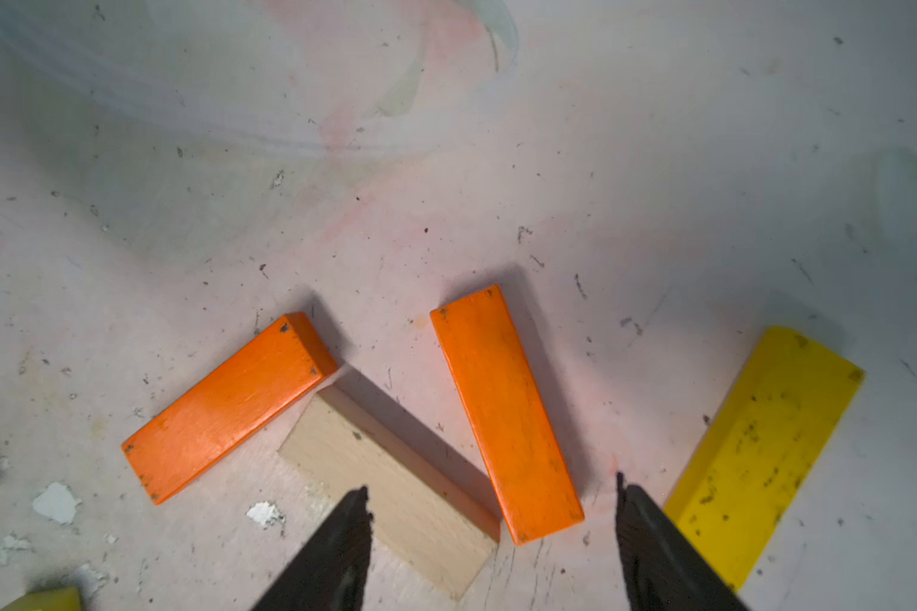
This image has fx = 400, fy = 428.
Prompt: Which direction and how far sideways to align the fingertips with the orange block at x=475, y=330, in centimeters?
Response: 0.3 centimetres to the left, more or less.

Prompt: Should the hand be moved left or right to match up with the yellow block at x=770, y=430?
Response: Right, I think.

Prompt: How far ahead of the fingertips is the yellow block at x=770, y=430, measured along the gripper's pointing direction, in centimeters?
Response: 4.5 centimetres along the approach axis.

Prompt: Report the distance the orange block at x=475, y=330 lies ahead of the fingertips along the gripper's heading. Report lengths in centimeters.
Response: 6.7 centimetres forward.

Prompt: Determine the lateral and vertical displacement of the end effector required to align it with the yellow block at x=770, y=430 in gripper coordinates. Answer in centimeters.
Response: Move 10.4 centimetres to the right and 2.4 centimetres down.

